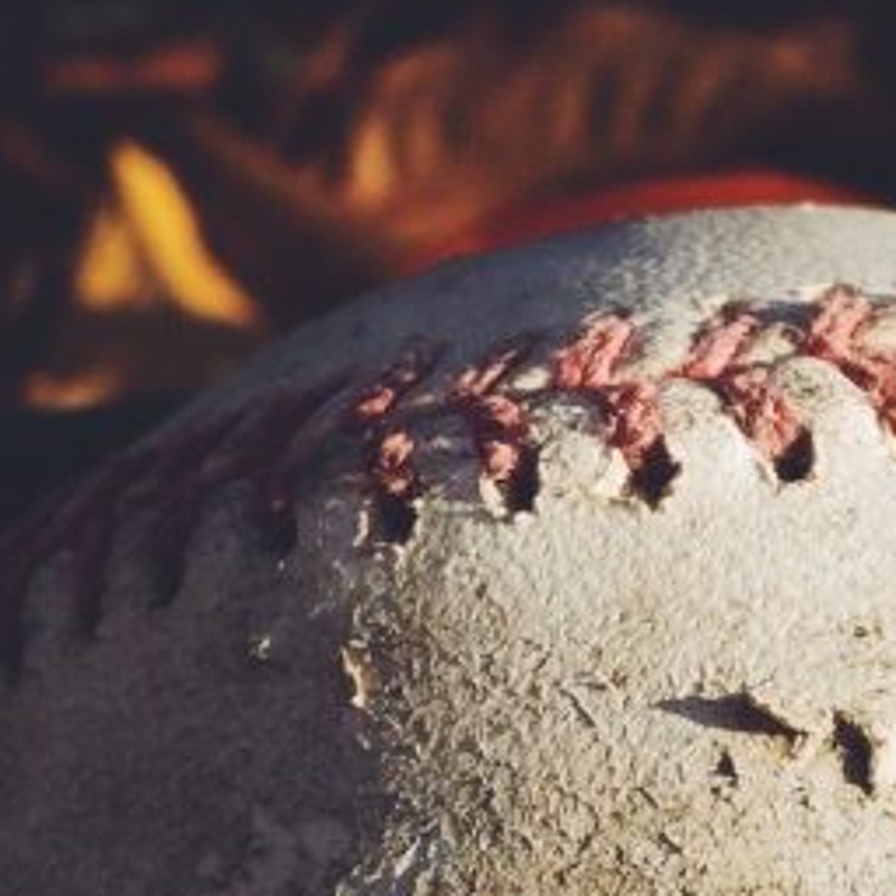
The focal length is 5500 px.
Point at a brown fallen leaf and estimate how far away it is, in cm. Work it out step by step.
Pixel: (505, 134)
Opposite edges: (190, 215), (859, 50)
Size in pixels = sqrt((859 - 190)^2 + (215 - 50)^2) = 689 px
True size ≈ 3.6 cm
Distance from the camera = focal length * true size / size in pixels = 5500 * 3.6 / 689 = 28.7 cm
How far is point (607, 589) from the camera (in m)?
0.199
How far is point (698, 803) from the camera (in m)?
0.195
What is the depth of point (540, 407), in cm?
20.4
